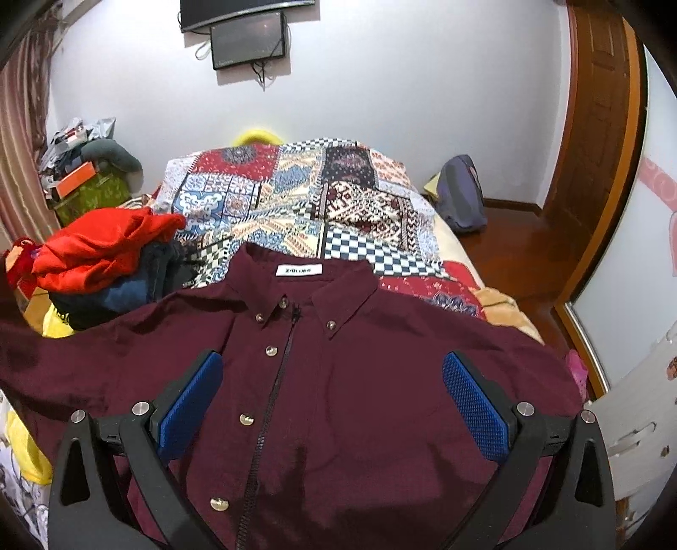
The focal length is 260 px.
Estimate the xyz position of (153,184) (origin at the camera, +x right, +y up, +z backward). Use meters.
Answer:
(-1.223, 0.668, -1.413)

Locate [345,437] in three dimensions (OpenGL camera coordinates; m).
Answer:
(0.014, -0.143, -0.207)

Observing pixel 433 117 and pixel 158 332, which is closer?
pixel 158 332

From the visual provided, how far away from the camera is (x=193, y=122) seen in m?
1.184

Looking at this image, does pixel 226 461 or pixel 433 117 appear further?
pixel 433 117

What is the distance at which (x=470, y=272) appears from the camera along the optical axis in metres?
0.518

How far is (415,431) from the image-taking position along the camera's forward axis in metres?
0.210

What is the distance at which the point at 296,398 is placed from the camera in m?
0.237

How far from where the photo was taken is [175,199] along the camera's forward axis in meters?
0.567

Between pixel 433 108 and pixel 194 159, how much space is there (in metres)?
1.313

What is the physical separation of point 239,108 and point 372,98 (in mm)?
750

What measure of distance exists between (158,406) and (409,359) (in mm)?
268

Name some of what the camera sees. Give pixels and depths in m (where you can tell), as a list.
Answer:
- backpack (461,199): 1.313 m
- maroon button-up shirt (359,380): 0.261 m
- patchwork bedspread (296,211)

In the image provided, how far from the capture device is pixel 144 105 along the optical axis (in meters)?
1.030

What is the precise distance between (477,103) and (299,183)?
1378mm

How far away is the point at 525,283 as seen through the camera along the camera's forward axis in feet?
3.534

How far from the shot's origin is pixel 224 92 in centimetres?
109.3

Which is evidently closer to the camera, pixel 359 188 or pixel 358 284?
pixel 358 284
